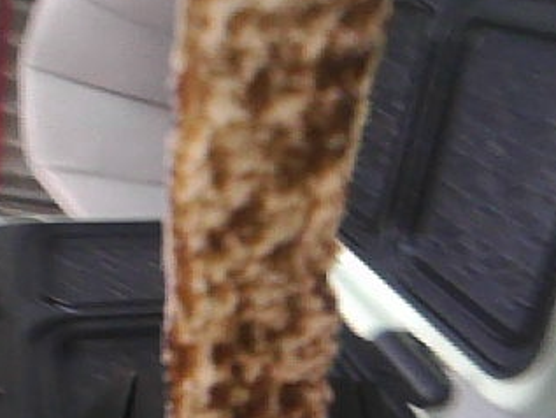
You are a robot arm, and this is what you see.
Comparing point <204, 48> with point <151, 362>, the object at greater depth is point <151, 362>.
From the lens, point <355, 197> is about 44.3 centimetres away.
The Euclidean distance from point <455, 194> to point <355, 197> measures 8.7 centimetres.
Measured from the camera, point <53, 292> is 39.3 centimetres away.
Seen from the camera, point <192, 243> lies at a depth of 7.2 centimetres.
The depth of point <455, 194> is 36.3 centimetres.
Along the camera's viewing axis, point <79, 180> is 139.9 centimetres out.
